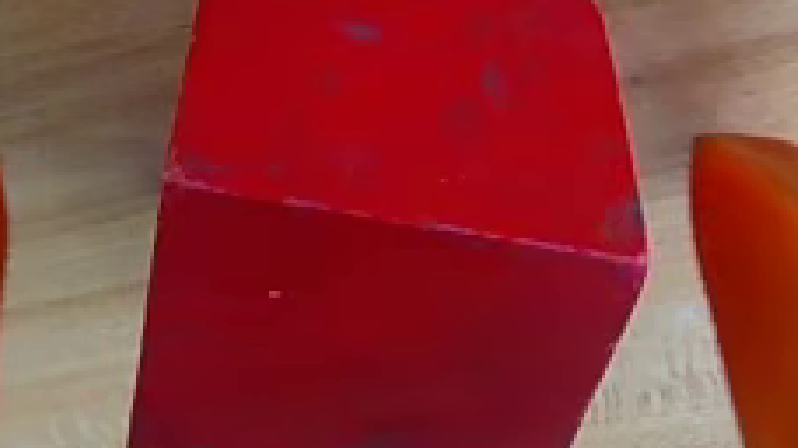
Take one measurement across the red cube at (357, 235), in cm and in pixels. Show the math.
True size ~ 4.0 cm
Edge pixels: (159, 203), (642, 283)
Size in pixels = sqrt((642 - 159)**2 + (283 - 203)**2) = 490 px
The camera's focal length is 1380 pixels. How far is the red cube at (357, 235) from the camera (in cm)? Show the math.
Distance from the camera = focal length * true size / size in pixels = 1380 * 4.0 / 490 = 11.3 cm
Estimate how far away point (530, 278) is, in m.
0.11
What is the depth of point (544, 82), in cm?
12.7
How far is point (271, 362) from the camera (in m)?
0.12
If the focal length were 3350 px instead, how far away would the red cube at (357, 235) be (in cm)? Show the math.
Distance from the camera = focal length * true size / size in pixels = 3350 * 4.0 / 490 = 27.3 cm
